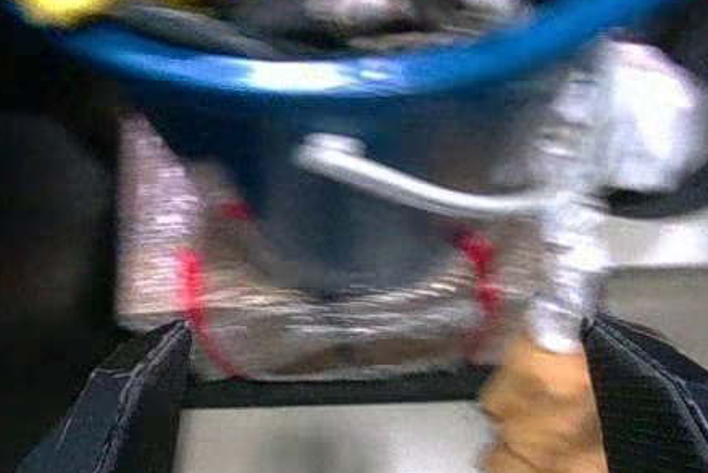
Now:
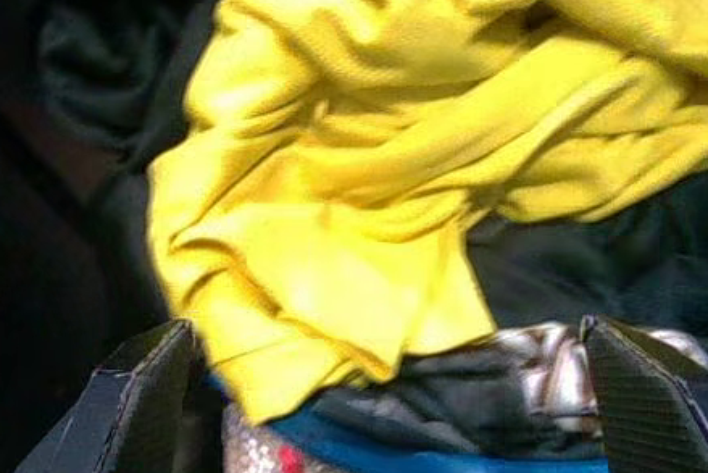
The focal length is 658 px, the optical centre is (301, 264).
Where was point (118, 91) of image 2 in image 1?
out of view
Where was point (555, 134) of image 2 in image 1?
out of view
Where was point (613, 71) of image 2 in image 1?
out of view
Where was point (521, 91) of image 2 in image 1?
out of view
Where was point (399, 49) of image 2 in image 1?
out of view
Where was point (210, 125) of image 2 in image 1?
out of view
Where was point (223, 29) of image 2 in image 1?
out of view
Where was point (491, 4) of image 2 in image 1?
out of view
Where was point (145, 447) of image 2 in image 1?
on the gripper
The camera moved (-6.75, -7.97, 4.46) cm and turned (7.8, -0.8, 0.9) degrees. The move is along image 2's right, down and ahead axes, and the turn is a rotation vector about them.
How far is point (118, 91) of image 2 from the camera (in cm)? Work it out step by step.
Same point in image 1: out of view, so can't triangulate
Estimated depth ≈ 22.3 cm
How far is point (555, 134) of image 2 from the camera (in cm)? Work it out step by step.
Same point in image 1: out of view, so can't triangulate
Estimated depth ≈ 22.3 cm
